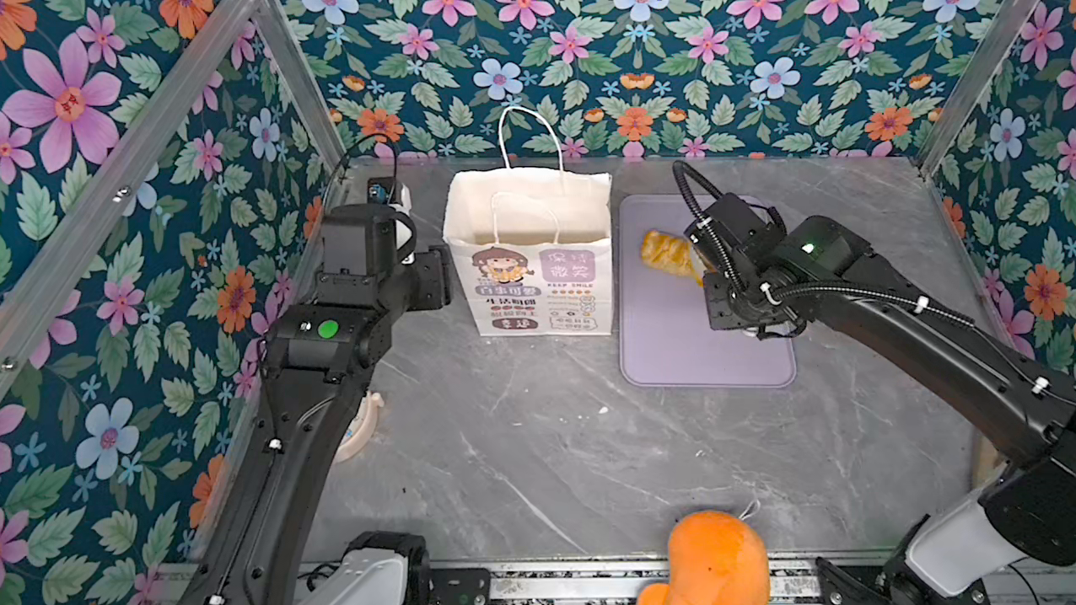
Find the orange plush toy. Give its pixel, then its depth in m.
(719, 565), 0.699 m
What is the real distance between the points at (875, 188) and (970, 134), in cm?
18.7
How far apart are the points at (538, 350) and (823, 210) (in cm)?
59.1
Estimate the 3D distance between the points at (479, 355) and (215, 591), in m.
0.591
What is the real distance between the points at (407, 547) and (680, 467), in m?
0.380
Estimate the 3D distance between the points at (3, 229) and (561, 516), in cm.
68.8
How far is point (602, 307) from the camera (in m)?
0.916
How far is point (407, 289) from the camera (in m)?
0.634
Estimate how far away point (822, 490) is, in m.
0.847
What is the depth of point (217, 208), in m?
0.915
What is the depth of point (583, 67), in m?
1.106
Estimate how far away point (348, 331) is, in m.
0.496
